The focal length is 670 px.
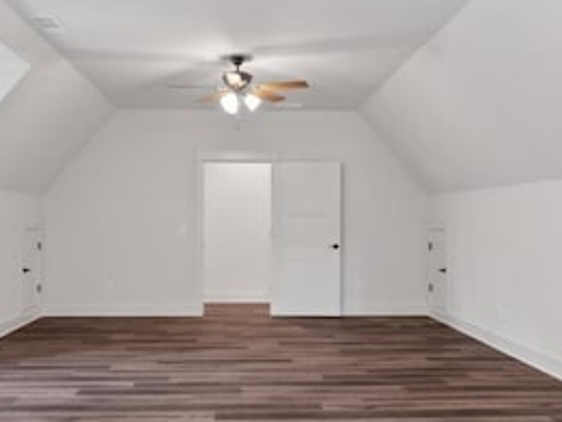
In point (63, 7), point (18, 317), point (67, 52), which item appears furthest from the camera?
point (18, 317)

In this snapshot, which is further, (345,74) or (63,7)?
(345,74)

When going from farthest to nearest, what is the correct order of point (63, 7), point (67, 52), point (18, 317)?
point (18, 317) > point (67, 52) > point (63, 7)

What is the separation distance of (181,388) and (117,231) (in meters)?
3.91

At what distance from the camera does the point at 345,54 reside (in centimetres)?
565

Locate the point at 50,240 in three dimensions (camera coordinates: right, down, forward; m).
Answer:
(-2.87, 0.36, 8.28)

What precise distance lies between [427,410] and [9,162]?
14.6 ft

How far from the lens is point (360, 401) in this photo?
15.0ft

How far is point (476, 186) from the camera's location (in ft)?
22.8

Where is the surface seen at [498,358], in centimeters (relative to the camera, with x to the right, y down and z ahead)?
(189, 129, 596)

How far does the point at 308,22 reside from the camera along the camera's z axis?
4.75 m

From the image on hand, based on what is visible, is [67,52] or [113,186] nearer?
[67,52]

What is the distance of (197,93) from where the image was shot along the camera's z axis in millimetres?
7306

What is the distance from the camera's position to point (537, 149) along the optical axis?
5.15m

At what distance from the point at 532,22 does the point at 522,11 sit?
9 cm

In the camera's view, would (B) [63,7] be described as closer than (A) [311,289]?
Yes

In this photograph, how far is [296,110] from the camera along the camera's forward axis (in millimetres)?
8399

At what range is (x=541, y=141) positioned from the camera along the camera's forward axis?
4.98 m

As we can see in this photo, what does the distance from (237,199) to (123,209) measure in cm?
213

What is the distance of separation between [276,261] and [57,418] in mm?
4674

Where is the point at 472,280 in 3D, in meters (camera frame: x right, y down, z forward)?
(1.98, 0.73, 7.10)

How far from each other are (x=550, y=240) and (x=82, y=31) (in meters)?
3.94

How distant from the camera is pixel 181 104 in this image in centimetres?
797
